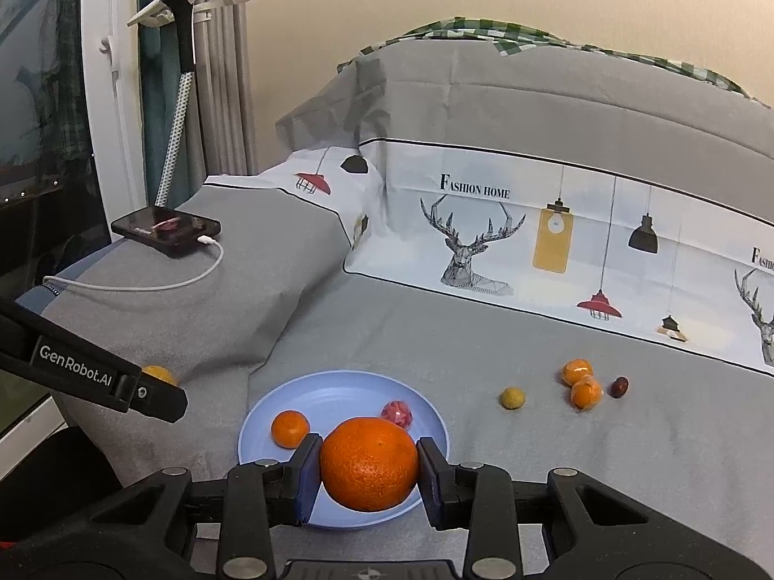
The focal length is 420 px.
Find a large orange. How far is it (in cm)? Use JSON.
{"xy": [370, 463], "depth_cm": 12.1}
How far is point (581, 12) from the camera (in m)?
0.60
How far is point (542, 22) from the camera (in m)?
0.65
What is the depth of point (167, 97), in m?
0.78
